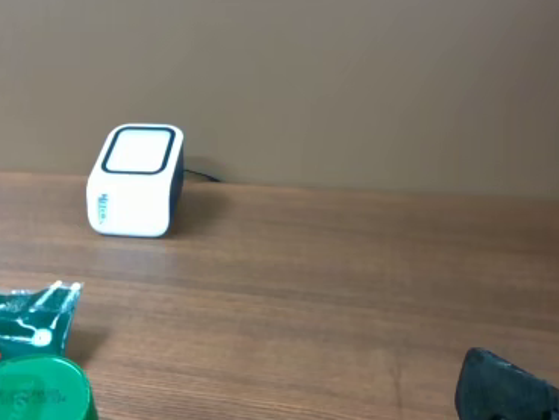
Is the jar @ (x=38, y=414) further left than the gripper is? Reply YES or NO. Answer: YES
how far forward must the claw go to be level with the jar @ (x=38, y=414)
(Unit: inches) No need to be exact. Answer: 2
